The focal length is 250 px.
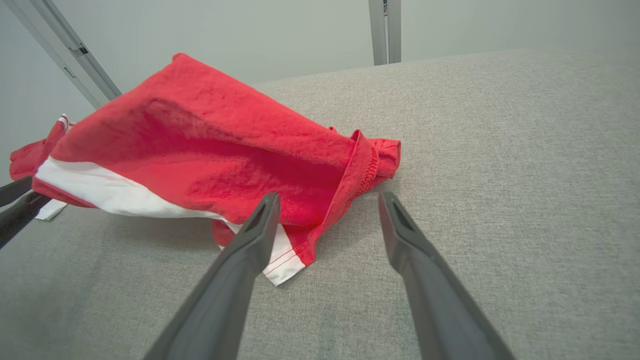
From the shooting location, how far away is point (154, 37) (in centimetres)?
76.4

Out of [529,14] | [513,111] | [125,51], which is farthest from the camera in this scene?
[125,51]

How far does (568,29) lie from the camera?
547 millimetres

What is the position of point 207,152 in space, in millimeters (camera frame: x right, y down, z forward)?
(-80, -19, 176)

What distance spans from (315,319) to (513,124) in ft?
0.801

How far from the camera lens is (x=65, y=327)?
0.210 metres

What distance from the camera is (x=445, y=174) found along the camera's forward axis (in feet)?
0.672

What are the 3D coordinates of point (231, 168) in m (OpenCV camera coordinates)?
(-0.062, -0.007, 0.173)

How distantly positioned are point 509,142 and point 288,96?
0.290m

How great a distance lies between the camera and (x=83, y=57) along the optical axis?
0.821 metres

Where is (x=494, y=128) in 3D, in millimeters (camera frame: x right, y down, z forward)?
(166, -48, 229)

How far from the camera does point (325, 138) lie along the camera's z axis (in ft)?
0.533

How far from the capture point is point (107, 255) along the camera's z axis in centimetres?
24.2

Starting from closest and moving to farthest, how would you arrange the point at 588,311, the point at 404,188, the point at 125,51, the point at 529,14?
the point at 588,311 → the point at 404,188 → the point at 529,14 → the point at 125,51

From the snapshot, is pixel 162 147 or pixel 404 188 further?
pixel 404 188

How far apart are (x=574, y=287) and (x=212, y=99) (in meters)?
0.251

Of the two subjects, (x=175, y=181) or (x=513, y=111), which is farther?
(x=513, y=111)

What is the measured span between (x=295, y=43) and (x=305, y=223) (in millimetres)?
673

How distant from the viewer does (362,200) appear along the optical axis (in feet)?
0.673

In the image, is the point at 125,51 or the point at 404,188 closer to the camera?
the point at 404,188

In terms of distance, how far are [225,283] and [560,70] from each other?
1.353ft

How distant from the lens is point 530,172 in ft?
0.620

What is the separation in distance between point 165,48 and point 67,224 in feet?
2.346
